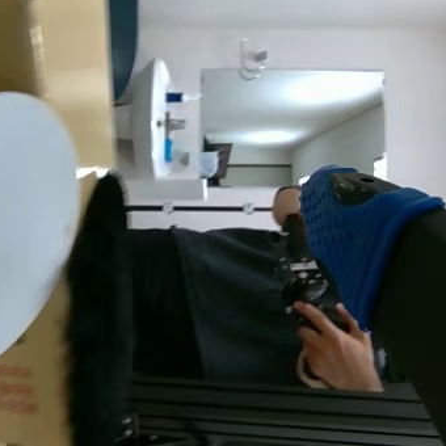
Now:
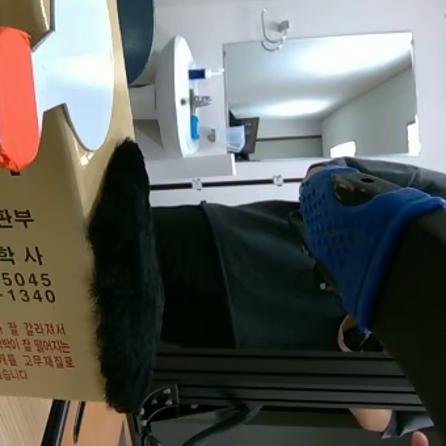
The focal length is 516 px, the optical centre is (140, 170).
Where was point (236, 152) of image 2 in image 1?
[208, 177]
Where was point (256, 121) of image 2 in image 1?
[229, 147]
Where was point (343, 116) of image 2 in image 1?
[312, 147]
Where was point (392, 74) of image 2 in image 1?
[363, 110]
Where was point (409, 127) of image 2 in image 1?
[376, 163]
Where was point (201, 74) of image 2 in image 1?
[178, 97]
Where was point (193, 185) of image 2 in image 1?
[164, 208]
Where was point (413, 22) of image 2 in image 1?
[386, 63]
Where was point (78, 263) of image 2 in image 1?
[51, 305]
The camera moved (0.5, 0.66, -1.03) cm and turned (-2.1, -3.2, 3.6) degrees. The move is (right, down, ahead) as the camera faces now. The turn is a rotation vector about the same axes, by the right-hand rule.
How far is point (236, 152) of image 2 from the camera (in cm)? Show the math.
In image 1: (208, 177)
Lens distortion: small
Without the rotation = (208, 177) rotated by (2.1, 3.2, -3.6) degrees = (237, 153)
Disparity in x = 237 − 236 = 1 px, too small to triangulate
Estimated depth ≈ 277.0 cm
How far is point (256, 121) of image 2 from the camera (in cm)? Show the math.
In image 1: (229, 147)
Lens distortion: small
Without the rotation = (229, 147) rotated by (2.1, 3.2, -3.6) degrees = (257, 121)
Disparity in x = 257 − 256 = 1 px, too small to triangulate
Estimated depth ≈ 292.6 cm
